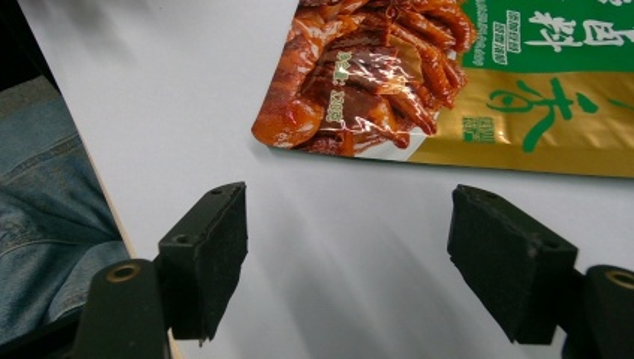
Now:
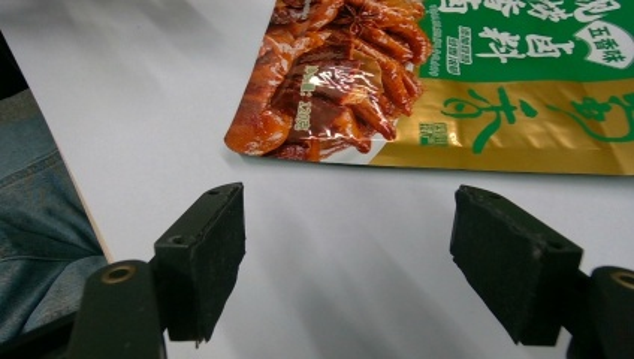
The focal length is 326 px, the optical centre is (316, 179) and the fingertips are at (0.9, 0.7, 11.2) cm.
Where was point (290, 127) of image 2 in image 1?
[322, 118]
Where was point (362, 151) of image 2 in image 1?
[400, 147]
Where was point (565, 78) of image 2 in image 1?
[629, 69]
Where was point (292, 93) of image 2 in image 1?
[323, 81]
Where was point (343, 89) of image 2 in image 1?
[378, 78]
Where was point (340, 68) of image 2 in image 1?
[375, 55]
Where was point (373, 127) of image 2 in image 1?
[411, 121]
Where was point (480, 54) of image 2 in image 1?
[530, 42]
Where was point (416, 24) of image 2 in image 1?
[459, 8]
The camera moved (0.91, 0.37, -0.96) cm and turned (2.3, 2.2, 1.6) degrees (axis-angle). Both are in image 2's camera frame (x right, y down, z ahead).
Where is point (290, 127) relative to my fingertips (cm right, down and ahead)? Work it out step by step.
Same point in image 1: (322, 118)
Lens distortion: small
Without the rotation = (322, 118) rotated by (-2.3, -2.2, -1.6) degrees = (308, 131)
Shift in x = 308 - 290 = 18 px
Pixels from centre = 308 - 316 = -8 px
Depth = (focal length * move right - pixels from centre * move ahead) / shift = (326 * 0.91 - (-8) * (-0.96)) / 18 = (296.66 - 7.68) / 18 = 288.98 / 18 = 16.1 cm
Right of the camera = (x - centre x) * depth / focal length = (290 - 316) * 16.1 / 326 = -1.3 cm
Down from the camera = (y - centre y) * depth / focal length = (127 - 179) * 16.1 / 326 = -2.6 cm
From the fingertips = (right, down, depth) - fingertips = (-1.3, -2.6, 16.1) - (0.9, 0.7, 11.2) = (-2.2, -3.3, 4.9) cm
Would the fingertips close on that exact spot? no
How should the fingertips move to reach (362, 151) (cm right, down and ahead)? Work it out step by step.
Same point in image 1: (400, 147)
Lens distortion: small
Without the rotation = (400, 147) rotated by (-2.3, -2.2, -1.6) degrees = (386, 158)
Shift in x = 386 - 362 = 24 px
Pixels from centre = 386 - 316 = 70 px
Depth = (focal length * move right - pixels from centre * move ahead) / shift = (326 * 0.91 - 70 * (-0.96)) / 24 = (296.66 - (-67.2)) / 24 = 363.86 / 24 = 15.2 cm
Right of the camera = (x - centre x) * depth / focal length = (362 - 316) * 15.2 / 326 = 2.1 cm
Down from the camera = (y - centre y) * depth / focal length = (151 - 179) * 15.2 / 326 = -1.3 cm
From the fingertips = (right, down, depth) - fingertips = (2.1, -1.3, 15.2) - (0.9, 0.7, 11.2) = (1.2, -2.0, 4.0) cm
Would the fingertips close on that exact spot? no
